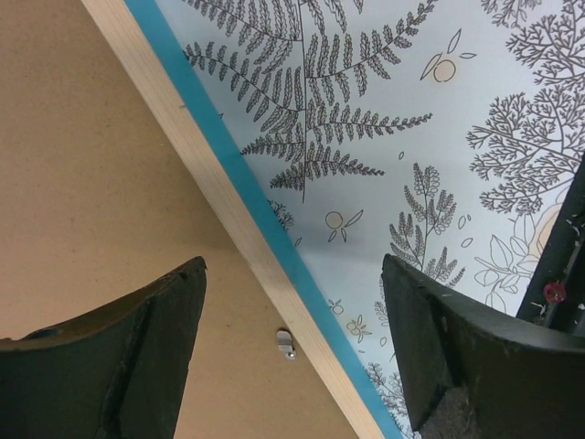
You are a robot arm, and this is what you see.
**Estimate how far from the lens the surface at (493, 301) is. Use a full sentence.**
The distance from the camera to the surface at (493, 301) comes out to 16.4 cm.

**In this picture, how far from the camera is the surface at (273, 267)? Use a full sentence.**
The surface at (273, 267) is at a depth of 16.6 cm.

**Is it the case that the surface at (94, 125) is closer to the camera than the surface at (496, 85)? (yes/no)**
No.

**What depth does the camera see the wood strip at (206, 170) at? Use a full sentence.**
The estimated depth of the wood strip at (206, 170) from the camera is 15.1 cm.

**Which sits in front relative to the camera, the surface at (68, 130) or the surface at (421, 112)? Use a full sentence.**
In the comparison between the surface at (68, 130) and the surface at (421, 112), the closer to the camera is the surface at (421, 112).

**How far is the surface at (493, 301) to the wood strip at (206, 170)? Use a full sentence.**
Measured point to point, the surface at (493, 301) and the wood strip at (206, 170) are 14.2 cm apart.

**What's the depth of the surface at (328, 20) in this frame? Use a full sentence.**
The surface at (328, 20) lies at roughly 12.7 cm from the camera.

